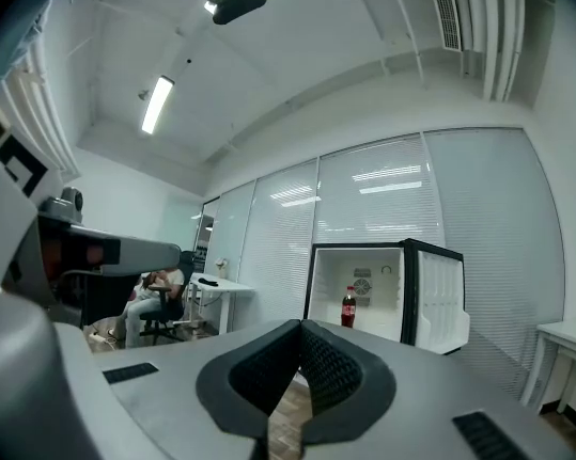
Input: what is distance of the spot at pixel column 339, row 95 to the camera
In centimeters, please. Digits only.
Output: 176.3
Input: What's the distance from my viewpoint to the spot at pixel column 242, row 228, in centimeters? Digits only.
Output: 229.3
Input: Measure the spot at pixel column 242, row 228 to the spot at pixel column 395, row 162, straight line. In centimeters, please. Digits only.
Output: 202.7
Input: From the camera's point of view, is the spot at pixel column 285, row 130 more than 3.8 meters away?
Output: no
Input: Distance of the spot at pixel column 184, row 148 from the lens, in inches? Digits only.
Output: 124.4
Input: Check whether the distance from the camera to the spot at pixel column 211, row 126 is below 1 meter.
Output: no
